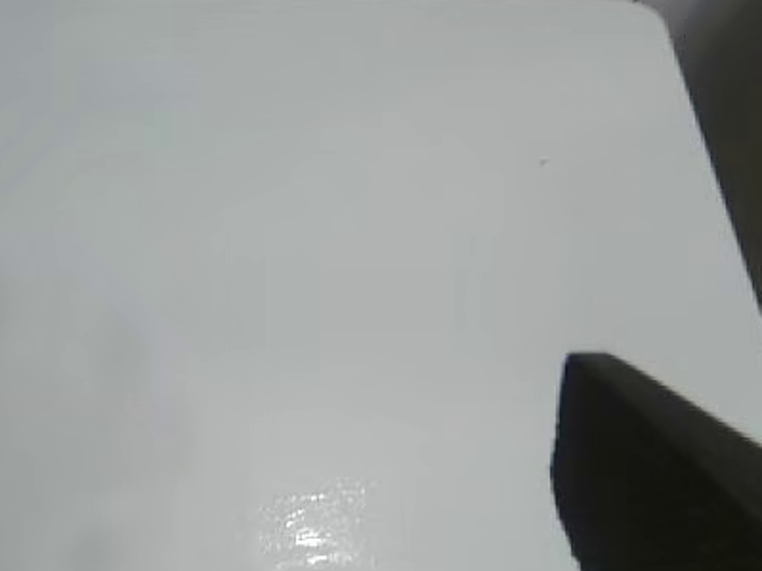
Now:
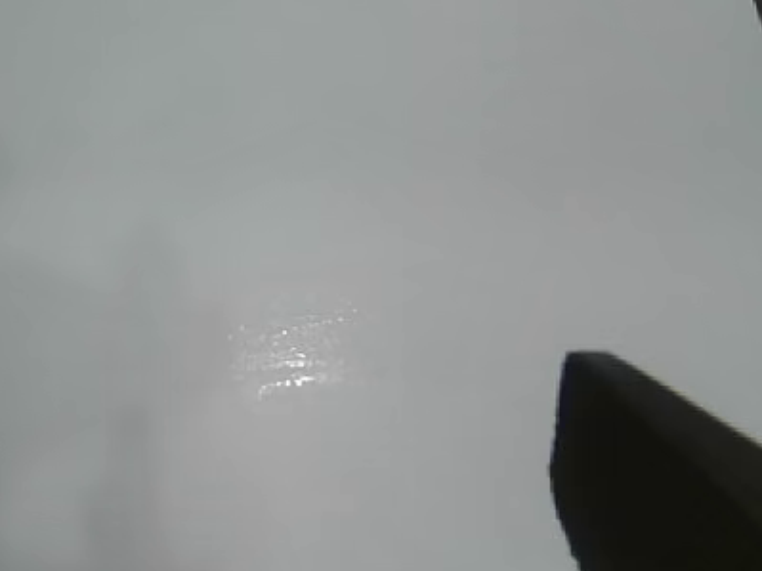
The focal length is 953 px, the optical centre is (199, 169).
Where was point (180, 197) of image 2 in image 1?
[203, 379]
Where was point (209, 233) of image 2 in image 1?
[229, 414]
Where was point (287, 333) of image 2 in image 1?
[301, 512]
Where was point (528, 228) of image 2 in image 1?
[521, 412]
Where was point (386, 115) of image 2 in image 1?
[390, 301]
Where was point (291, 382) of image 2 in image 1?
[304, 562]
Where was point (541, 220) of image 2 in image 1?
[533, 405]
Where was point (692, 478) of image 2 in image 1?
on the gripper
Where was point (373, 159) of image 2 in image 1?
[378, 344]
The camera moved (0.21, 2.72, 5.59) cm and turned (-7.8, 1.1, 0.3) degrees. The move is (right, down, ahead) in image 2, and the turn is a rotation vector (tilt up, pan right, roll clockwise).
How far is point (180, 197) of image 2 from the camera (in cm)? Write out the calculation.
Match in image 1: (203, 379)
Lens distortion: small
Without the rotation = (203, 379) rotated by (7.8, -1.1, -0.3) degrees = (186, 246)
Shift in y = 246 - 197 = 49 px
Pixels from centre = 246 - 169 = 77 px
Depth = (focal length · move down - pixels from centre · move ahead) / shift = (953 · 2.72 - 77 · 5.59) / 49 = (2592.16 - 430.43) / 49 = 2161.73 / 49 = 44.1 cm
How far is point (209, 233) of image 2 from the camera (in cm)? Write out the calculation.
Match in image 1: (229, 414)
Lens distortion: small
Without the rotation = (229, 414) rotated by (7.8, -1.1, -0.3) degrees = (211, 279)
Shift in y = 279 - 233 = 46 px
Pixels from centre = 279 - 169 = 110 px
Depth = (focal length · move down - pixels from centre · move ahead) / shift = (953 · 2.72 - 110 · 5.59) / 46 = (2592.16 - 614.9) / 46 = 1977.26 / 46 = 43.0 cm
